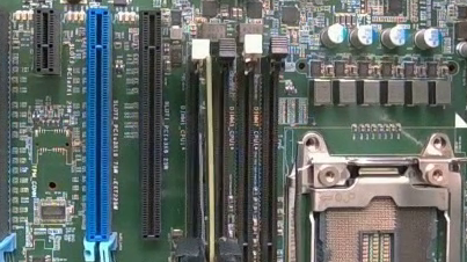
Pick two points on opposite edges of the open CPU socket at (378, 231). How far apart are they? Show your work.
Physical size ~ 7.6 cm
Edges: (288, 230), (461, 232)
Size in pixels = sqrt((461 - 288)**2 + (232 - 230)**2) = 173 px
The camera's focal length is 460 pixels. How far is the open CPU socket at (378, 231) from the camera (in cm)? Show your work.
Depth = focal length * physical size / size in pixels = 460 * 7.6 / 173 = 20.2 cm
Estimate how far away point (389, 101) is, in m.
0.189
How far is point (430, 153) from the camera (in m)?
0.196
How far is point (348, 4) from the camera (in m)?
0.194
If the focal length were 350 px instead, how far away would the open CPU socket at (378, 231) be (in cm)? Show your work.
Depth = focal length * physical size / size in pixels = 350 * 7.6 / 173 = 15.4 cm
